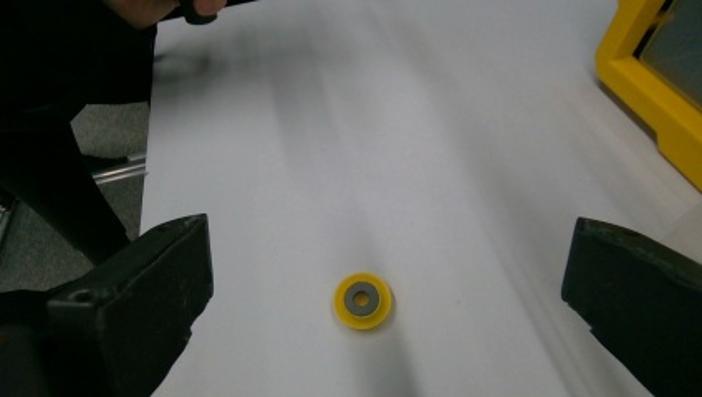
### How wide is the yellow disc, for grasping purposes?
2.9 cm

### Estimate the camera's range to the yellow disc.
17.9 cm

